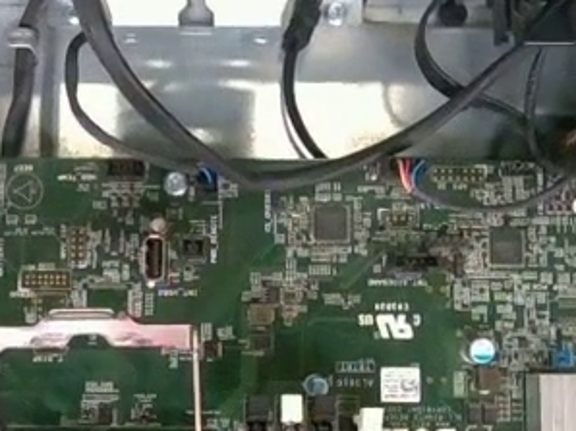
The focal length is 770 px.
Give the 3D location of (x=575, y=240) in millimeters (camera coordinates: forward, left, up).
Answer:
(267, -94, -9)

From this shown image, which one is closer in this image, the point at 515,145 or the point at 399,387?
the point at 399,387

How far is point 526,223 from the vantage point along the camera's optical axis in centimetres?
26.7

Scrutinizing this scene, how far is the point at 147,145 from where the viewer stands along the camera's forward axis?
27.2cm

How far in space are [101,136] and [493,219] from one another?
0.134m

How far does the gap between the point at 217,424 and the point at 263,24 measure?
127 mm

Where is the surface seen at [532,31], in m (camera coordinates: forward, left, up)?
(0.222, -0.065, 0.049)

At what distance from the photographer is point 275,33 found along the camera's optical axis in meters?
0.189

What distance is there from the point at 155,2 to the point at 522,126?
0.461 feet

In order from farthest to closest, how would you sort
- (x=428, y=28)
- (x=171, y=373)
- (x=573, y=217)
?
(x=428, y=28), (x=573, y=217), (x=171, y=373)

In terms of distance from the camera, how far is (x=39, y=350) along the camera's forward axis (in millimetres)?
240

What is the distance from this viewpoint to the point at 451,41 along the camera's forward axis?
0.956ft

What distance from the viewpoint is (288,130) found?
278 mm

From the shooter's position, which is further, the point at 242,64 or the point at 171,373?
the point at 242,64

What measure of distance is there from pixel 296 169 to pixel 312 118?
0.033 m

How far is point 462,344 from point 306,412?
0.058m

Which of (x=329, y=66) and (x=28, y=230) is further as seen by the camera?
(x=329, y=66)

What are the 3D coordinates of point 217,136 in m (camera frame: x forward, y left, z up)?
(0.275, 0.025, 0.028)

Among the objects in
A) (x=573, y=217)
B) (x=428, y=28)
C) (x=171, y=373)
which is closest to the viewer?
(x=171, y=373)

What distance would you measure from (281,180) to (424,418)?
9.0 cm

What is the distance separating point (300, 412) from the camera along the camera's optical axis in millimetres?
229

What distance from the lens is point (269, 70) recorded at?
281 millimetres

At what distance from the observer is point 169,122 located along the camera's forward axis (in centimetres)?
21.2
